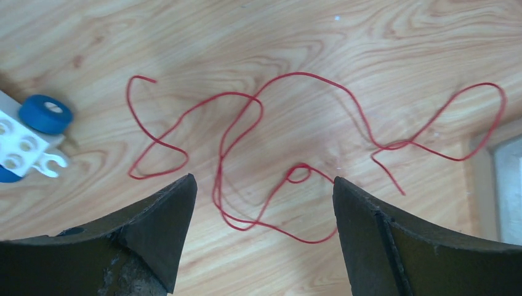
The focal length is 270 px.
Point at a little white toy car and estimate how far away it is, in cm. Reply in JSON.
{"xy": [35, 121], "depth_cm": 16.9}
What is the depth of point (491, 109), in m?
0.23
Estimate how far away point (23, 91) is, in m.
0.18
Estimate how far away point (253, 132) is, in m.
0.21
